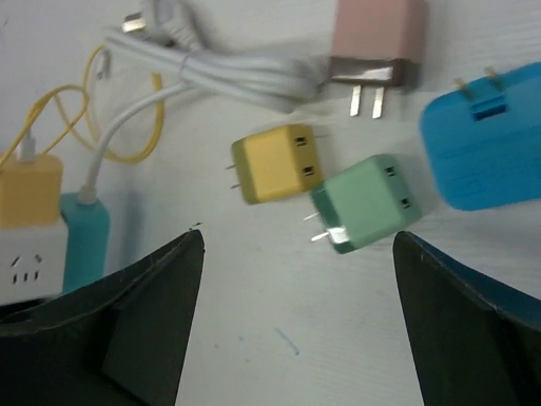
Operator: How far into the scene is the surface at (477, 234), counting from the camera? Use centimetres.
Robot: 20.1 cm
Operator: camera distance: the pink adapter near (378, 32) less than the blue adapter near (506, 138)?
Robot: no
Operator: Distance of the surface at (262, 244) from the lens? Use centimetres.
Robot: 29.0 cm
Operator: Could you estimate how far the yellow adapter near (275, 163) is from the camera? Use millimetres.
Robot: 238 mm
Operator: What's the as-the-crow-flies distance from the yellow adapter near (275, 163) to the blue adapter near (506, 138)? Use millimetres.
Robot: 120 mm
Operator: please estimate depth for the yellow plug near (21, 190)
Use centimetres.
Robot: 27.5 cm
